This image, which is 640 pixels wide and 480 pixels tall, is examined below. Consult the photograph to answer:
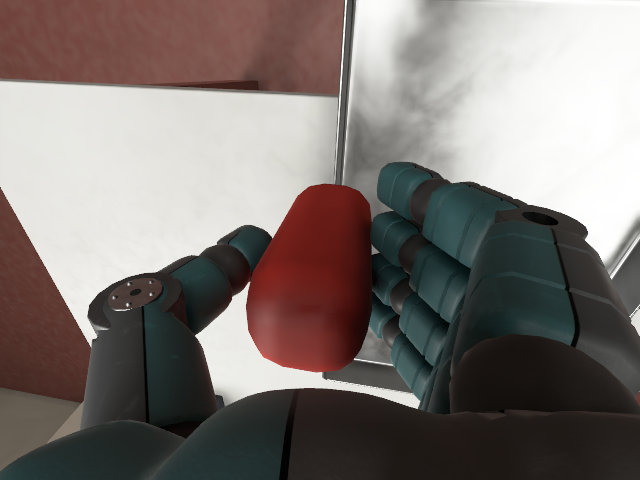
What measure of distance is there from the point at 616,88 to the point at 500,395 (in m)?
0.329

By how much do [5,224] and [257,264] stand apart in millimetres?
2317

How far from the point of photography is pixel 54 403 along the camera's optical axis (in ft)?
8.631

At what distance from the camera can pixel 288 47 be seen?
98.5 centimetres

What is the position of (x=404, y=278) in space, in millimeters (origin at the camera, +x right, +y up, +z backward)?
(47, -21, -159)

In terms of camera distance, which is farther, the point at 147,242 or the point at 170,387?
the point at 147,242

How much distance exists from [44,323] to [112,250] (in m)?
2.444

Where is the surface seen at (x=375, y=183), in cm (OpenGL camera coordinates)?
(6.0, 6.1, -30.9)

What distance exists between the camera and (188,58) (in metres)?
1.051

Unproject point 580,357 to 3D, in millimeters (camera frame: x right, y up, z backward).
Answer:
(41, -19, -45)

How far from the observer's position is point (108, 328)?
0.096 m

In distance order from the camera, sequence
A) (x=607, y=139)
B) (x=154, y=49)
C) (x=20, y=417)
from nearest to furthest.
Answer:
(x=607, y=139) → (x=154, y=49) → (x=20, y=417)

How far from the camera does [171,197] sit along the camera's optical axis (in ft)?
1.186

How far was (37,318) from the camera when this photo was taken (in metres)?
2.057

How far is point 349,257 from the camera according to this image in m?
0.132

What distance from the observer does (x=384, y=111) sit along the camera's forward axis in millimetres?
272

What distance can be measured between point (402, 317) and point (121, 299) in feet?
0.409

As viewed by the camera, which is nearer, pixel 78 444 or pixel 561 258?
pixel 78 444

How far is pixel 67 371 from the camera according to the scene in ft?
7.817

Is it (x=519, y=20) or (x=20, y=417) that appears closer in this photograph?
(x=519, y=20)

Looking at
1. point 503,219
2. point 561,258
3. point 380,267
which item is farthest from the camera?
point 380,267

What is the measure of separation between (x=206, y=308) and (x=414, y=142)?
248 mm

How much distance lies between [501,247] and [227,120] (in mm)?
300
